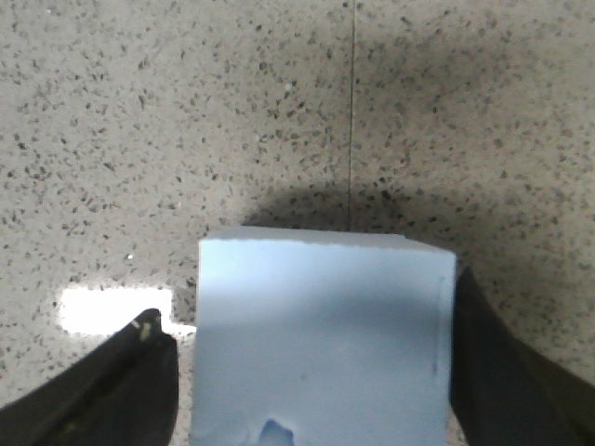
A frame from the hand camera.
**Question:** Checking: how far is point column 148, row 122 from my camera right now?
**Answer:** Roughly 16.6 centimetres.

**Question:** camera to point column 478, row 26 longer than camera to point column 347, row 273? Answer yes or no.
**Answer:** Yes.

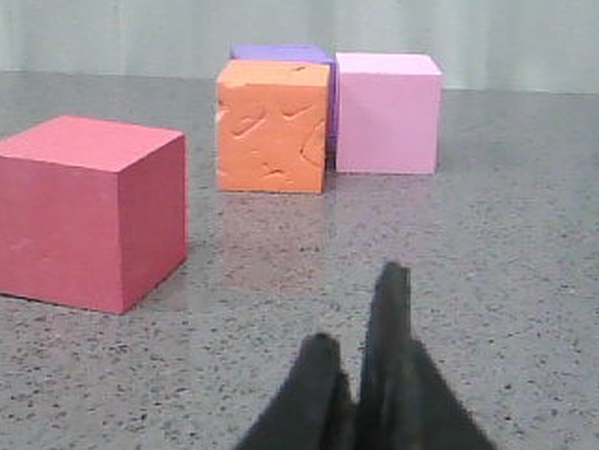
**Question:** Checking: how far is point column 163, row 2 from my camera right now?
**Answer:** Roughly 77.2 centimetres.

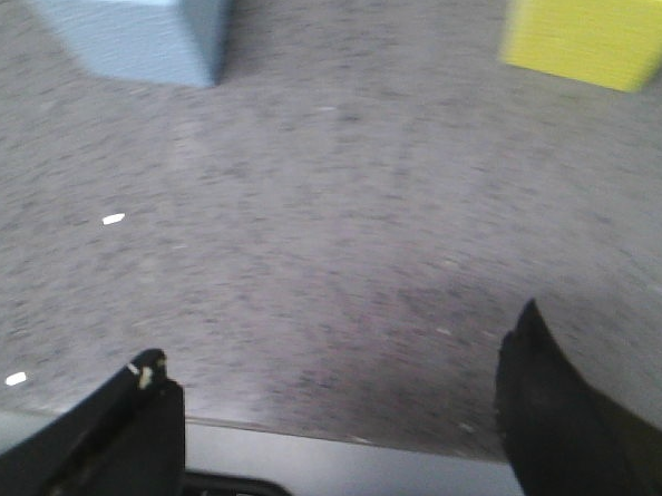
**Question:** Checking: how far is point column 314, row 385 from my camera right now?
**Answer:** Roughly 23.0 centimetres.

